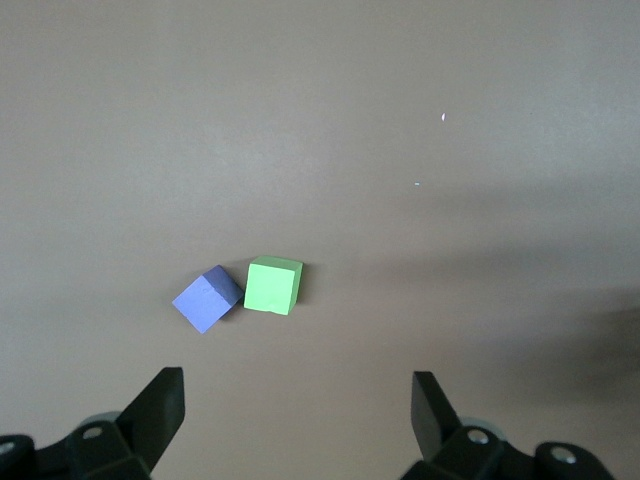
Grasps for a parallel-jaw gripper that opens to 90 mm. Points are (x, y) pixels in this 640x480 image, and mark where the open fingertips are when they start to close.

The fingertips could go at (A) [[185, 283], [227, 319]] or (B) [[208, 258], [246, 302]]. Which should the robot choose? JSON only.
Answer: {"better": "A", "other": "blocked"}

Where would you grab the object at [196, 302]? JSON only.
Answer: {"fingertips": [[192, 275], [222, 325]]}

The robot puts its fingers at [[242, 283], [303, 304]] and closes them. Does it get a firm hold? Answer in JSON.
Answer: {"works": true}

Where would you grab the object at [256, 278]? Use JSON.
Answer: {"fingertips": [[245, 277], [303, 288]]}

